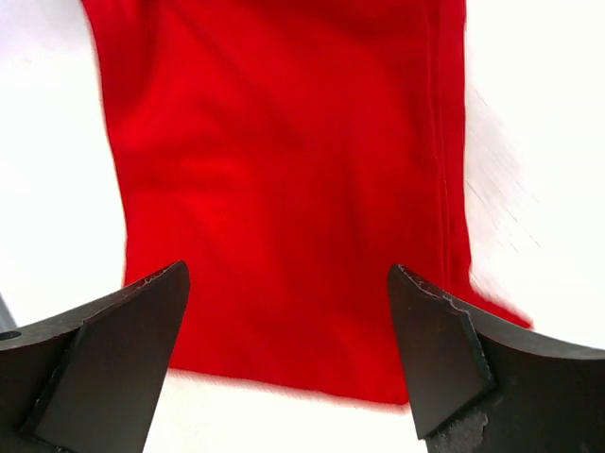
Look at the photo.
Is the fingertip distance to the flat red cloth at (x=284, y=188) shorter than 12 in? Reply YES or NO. YES
